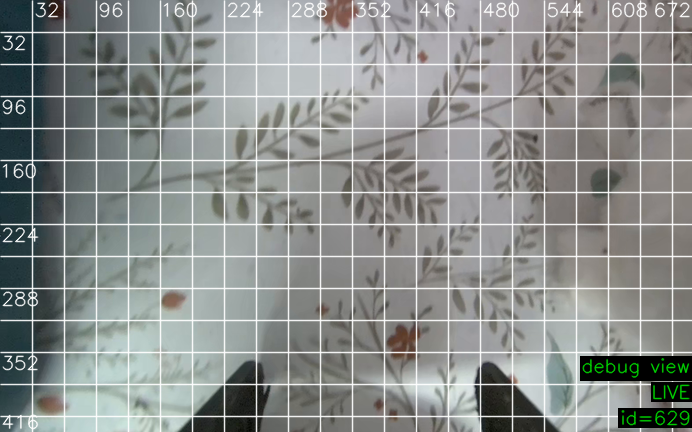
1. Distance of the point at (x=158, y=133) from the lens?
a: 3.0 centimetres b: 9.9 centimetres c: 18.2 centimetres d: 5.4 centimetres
b
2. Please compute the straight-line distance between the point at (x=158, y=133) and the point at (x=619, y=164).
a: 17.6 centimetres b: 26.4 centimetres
a
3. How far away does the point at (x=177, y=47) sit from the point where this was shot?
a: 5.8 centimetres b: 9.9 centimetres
b
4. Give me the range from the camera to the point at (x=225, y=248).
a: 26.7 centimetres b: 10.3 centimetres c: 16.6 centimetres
b
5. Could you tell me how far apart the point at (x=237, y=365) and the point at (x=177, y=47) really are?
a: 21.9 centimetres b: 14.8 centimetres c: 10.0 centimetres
c
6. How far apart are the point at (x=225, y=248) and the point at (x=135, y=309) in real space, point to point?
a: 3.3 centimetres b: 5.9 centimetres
a
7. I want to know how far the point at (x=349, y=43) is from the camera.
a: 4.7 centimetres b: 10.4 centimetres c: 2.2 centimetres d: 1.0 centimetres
b
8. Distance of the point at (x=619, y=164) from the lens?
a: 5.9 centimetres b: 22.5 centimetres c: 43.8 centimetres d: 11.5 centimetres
d
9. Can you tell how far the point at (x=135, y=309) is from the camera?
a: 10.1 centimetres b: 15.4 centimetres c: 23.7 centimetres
a
